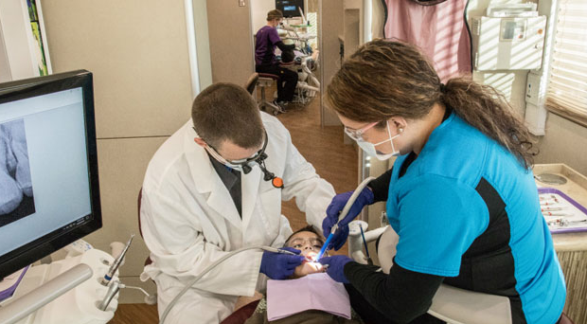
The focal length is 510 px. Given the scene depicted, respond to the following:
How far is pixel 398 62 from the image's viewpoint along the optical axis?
1.11m

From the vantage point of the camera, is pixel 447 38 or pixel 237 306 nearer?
pixel 237 306

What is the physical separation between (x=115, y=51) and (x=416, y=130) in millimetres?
1480

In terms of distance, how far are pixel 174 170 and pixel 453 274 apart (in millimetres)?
949

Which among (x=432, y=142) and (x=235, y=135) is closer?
(x=432, y=142)

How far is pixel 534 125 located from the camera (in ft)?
7.99

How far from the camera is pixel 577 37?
2.20m

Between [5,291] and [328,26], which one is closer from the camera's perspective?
[5,291]

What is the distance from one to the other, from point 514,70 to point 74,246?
214 cm

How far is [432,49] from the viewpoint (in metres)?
2.45

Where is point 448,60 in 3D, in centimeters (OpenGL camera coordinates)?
(75, 49, -246)

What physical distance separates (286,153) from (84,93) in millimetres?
971

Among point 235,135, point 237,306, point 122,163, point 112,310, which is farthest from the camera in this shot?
point 122,163

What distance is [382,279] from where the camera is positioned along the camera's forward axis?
121 centimetres

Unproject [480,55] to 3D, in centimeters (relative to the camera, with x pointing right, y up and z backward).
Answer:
(88, 50, -241)

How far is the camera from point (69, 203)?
1.11 m

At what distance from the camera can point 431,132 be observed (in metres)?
1.18

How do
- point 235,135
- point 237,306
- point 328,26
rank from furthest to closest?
point 328,26 > point 237,306 > point 235,135

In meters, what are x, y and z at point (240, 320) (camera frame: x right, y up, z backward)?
(-0.16, -0.46, -1.47)

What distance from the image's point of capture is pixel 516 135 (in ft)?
3.86

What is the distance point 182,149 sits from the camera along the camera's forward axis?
1681 millimetres

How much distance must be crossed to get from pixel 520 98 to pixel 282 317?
1805mm

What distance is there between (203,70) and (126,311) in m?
1.25
